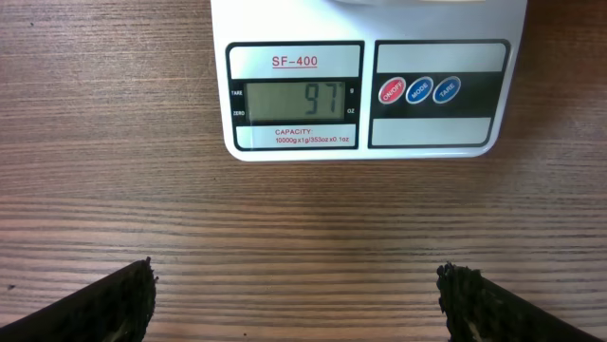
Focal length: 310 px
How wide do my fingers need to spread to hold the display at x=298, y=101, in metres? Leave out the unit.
0.019
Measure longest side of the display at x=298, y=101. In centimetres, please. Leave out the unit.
5.0
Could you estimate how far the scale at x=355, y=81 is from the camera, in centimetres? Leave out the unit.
15.7
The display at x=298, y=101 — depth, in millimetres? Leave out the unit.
160
